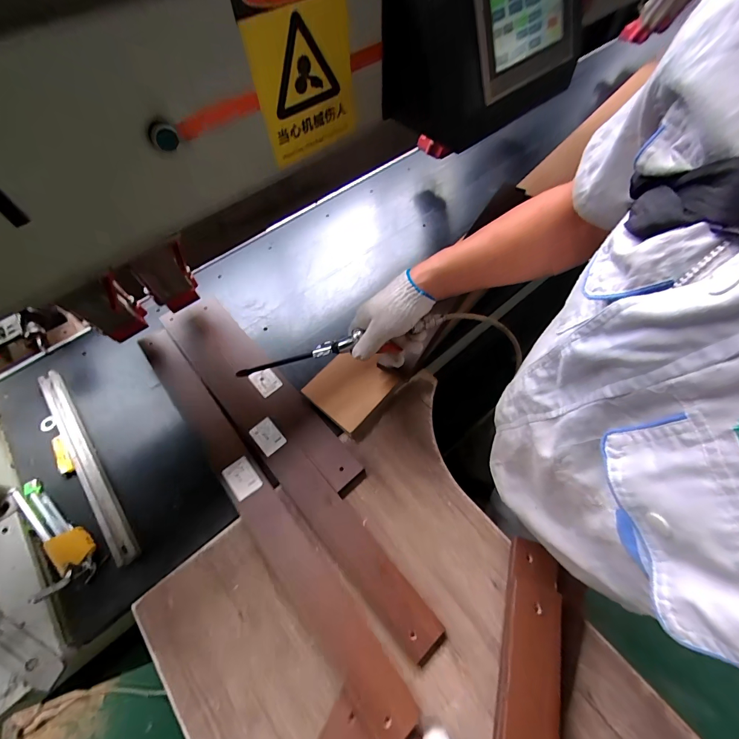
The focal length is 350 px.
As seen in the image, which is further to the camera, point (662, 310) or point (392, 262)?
point (392, 262)

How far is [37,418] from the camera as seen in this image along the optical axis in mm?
640

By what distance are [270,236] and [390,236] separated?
0.937 ft

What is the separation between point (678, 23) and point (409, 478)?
1640 mm

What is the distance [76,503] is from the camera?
559mm

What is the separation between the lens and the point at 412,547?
20.69 inches

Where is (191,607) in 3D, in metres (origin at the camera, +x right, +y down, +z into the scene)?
(-0.254, 0.340, 0.496)

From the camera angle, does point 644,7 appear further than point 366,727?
Yes

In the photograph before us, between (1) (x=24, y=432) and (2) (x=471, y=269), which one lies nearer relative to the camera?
(2) (x=471, y=269)

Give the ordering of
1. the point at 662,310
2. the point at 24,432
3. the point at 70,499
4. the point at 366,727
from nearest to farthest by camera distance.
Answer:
1. the point at 662,310
2. the point at 366,727
3. the point at 70,499
4. the point at 24,432

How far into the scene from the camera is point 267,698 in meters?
0.45

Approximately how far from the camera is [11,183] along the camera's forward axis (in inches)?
15.68

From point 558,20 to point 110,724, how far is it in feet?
6.25

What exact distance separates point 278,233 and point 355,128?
370mm

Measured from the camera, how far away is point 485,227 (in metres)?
0.44

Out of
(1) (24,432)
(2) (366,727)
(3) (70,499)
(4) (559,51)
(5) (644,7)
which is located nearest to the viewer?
(2) (366,727)

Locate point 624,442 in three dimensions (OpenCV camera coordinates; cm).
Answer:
(17.0, 4.9, 23.1)

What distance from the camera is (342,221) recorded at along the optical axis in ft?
2.78

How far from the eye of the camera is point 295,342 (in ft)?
2.33

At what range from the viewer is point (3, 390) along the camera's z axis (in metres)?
0.67

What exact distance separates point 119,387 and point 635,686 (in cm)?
94.2

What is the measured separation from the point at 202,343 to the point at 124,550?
1.217ft

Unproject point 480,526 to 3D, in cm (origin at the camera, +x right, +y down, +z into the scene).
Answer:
(17.1, 24.3, 53.6)
